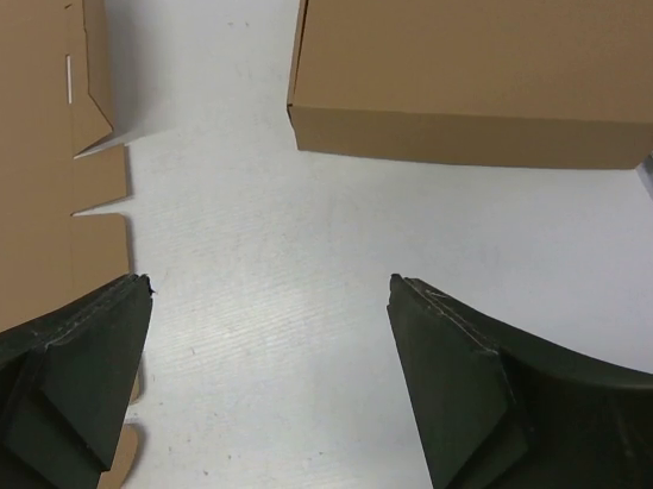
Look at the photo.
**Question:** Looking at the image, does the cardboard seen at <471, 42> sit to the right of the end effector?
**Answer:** Yes

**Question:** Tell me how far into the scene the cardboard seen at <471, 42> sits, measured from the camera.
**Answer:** 33.2 centimetres

